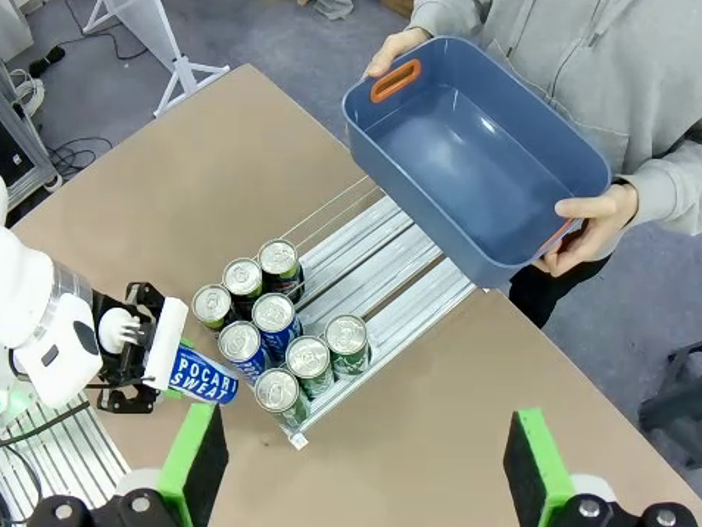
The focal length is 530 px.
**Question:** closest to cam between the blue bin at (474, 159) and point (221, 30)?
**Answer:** blue bin at (474, 159)

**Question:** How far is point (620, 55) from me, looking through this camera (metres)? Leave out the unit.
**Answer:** 0.522

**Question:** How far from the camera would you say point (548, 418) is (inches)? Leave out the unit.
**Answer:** 27.5

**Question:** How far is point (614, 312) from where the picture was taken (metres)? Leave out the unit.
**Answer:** 1.707

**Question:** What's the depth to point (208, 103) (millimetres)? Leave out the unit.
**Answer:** 979

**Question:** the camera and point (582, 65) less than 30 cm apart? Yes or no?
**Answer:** No

